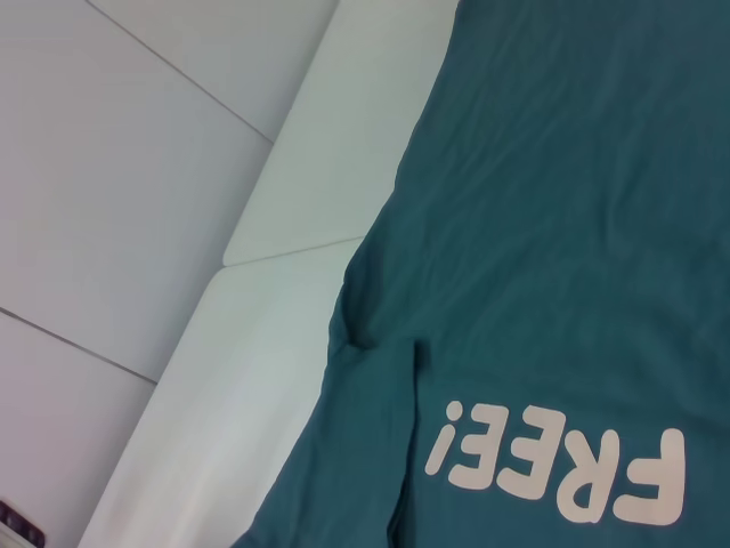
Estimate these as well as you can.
**Give me the range from the camera to point (639, 138). Use centimeters. Roughly is fine.**
47

**Estimate the real-world distance between point (75, 432) and point (639, 138). Use centimeters. Roughly is fine.**
79

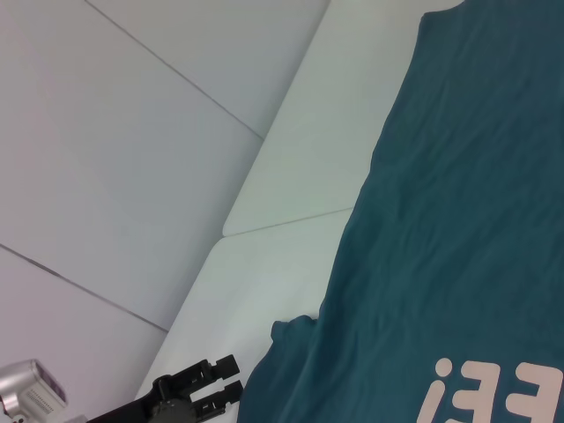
**Give me the range from the camera to point (306, 211). Use centimeters. Roughly is fine.**
69

**Estimate the real-world distance between point (139, 262) and point (344, 257). Use centimeters. Roughly is fine.**
48

